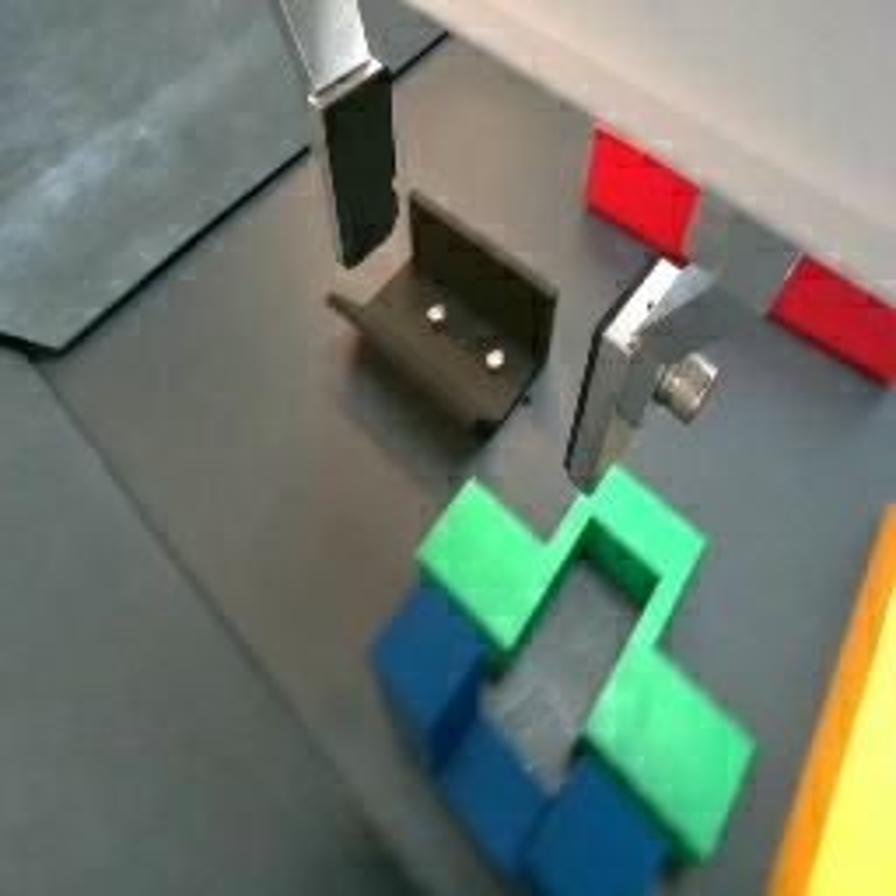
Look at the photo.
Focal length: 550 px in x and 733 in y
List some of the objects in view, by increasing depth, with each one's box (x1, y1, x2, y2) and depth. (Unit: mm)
blue plastic block: [525, 756, 668, 896]; 161 mm
blue plastic block: [371, 581, 483, 774]; 186 mm
yellow block: [770, 504, 896, 896]; 216 mm
blue plastic block: [438, 718, 550, 886]; 229 mm
green plastic block: [584, 644, 756, 861]; 239 mm
black metal bracket: [329, 189, 556, 438]; 377 mm
red block: [584, 126, 896, 382]; 399 mm

